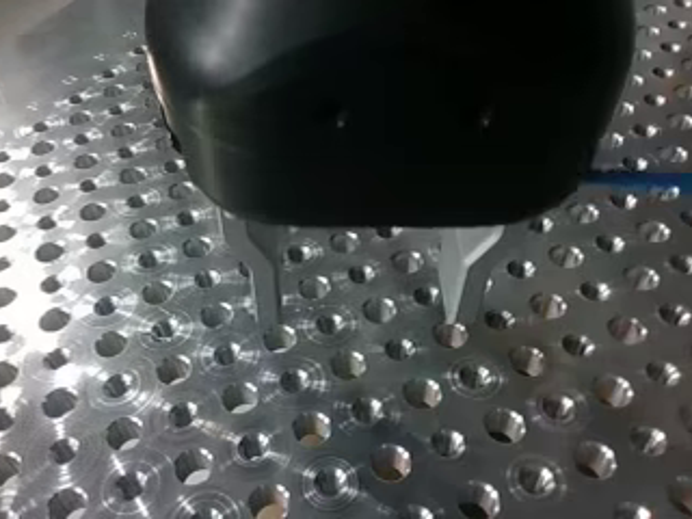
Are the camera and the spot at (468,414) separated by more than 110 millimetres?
Yes.

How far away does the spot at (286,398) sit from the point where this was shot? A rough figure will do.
161 millimetres.

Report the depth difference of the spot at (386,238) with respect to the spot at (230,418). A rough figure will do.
41 millimetres.

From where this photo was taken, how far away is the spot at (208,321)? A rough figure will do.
178 millimetres.

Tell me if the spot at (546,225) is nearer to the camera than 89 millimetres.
No.

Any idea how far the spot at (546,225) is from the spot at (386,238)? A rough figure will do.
48 millimetres.

